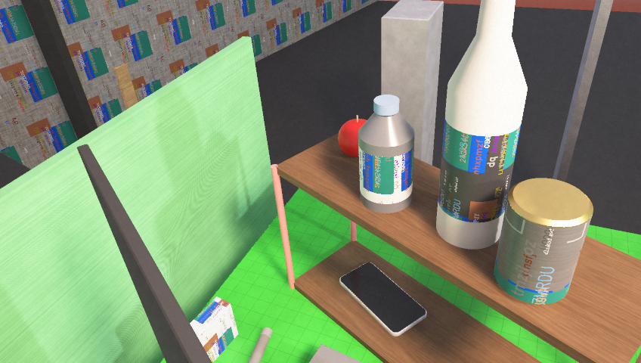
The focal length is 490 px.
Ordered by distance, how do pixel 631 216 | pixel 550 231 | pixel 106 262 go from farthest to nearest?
1. pixel 631 216
2. pixel 106 262
3. pixel 550 231

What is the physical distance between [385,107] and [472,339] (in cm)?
41.4

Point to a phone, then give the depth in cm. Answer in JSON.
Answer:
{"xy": [383, 299], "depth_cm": 82.5}

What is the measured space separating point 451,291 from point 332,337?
0.226m

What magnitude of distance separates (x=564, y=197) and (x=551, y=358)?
0.393 meters

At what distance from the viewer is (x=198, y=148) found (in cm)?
97.3

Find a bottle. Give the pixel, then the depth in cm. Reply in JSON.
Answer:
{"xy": [386, 158], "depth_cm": 58.2}

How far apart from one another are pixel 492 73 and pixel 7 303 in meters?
0.668

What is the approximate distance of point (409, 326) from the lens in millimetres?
777

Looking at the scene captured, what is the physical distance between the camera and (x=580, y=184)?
223.1cm

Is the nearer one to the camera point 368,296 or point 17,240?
point 17,240

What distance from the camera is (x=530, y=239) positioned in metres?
0.450

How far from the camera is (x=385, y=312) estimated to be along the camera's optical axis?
2.629 ft

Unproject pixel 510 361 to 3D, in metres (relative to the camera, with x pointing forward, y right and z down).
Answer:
(0.722, 0.281, 0.265)

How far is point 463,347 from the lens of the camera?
747 millimetres

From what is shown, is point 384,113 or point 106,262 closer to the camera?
point 384,113

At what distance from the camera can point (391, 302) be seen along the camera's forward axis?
0.817 meters

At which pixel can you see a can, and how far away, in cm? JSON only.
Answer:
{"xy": [541, 240], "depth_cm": 44.3}

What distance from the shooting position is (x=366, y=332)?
78.2cm

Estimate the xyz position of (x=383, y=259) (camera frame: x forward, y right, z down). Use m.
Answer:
(0.914, 0.118, 0.145)

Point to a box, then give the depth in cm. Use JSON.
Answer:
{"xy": [215, 327], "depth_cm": 75.2}
